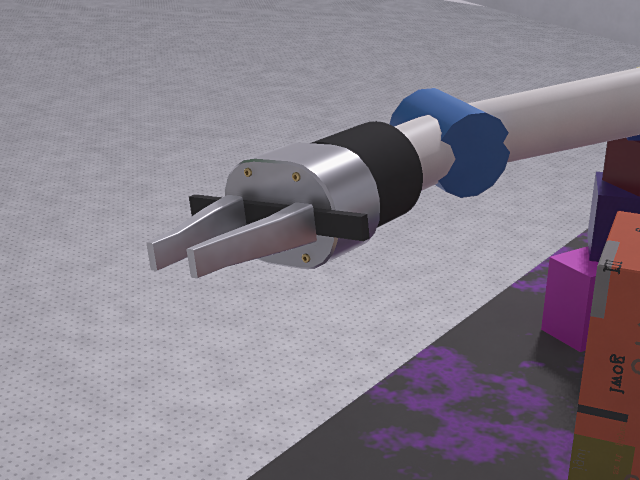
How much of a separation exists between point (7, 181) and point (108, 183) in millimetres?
287

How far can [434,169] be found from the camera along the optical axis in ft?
2.144

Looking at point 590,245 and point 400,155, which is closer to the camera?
point 400,155

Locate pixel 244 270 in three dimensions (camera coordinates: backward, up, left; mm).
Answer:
(-2596, -73, 180)

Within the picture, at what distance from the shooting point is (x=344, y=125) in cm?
368.5

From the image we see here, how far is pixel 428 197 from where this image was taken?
10.095ft

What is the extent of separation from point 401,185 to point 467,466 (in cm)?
20.1

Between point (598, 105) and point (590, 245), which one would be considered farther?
point (590, 245)

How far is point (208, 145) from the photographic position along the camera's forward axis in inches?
135.91

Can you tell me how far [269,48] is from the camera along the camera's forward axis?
4680 mm

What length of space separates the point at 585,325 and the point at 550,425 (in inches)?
4.59

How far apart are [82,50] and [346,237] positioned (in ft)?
13.833

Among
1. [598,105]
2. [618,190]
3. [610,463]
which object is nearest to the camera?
[610,463]

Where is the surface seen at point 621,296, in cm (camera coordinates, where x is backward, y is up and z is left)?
(-49.2, -2.6, -13.6)

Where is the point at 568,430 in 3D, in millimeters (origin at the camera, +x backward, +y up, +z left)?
(-739, -129, -169)

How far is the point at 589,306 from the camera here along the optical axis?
0.827 meters

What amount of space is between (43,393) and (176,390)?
0.250 metres

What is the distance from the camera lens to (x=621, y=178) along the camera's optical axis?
83.3 cm

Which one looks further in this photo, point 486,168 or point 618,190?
point 618,190

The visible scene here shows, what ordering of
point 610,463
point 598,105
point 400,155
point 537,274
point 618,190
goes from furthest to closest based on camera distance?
point 537,274
point 618,190
point 598,105
point 400,155
point 610,463

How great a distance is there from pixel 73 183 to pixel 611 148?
2454 millimetres

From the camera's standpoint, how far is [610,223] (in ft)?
2.716

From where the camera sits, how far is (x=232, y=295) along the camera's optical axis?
97.29 inches
